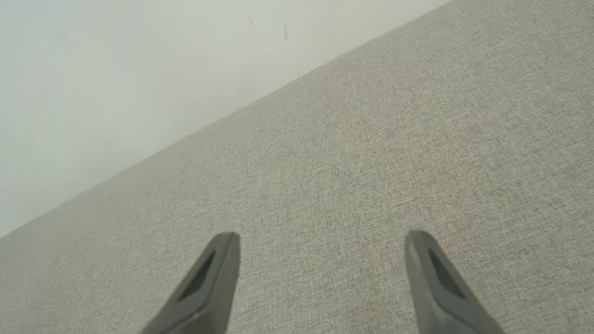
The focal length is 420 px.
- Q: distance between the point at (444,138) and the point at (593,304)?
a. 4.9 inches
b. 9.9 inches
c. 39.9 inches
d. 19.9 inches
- a
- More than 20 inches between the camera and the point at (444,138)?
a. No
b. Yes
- a
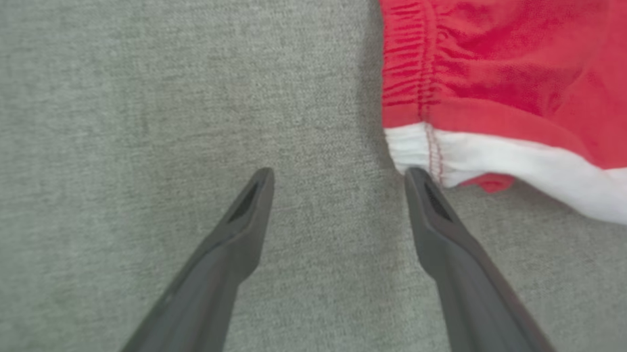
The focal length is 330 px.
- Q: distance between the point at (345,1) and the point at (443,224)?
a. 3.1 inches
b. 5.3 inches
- a
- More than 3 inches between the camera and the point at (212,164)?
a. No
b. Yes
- b
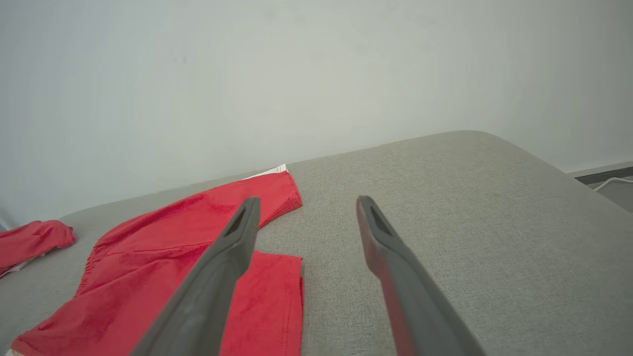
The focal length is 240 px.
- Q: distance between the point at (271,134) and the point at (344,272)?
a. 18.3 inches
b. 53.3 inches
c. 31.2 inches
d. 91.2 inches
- a
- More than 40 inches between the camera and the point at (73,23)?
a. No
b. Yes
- a
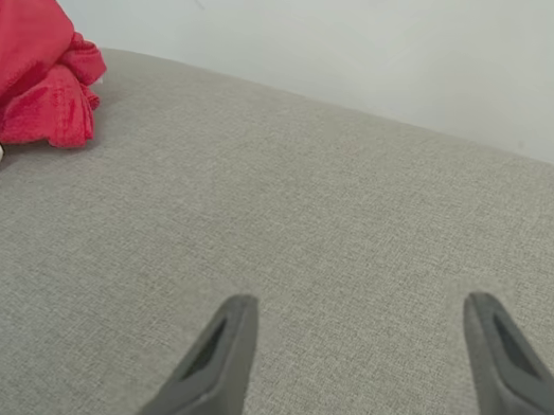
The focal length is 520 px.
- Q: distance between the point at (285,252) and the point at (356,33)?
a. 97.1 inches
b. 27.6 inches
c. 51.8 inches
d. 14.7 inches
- d
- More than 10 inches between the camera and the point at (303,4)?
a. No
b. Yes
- b
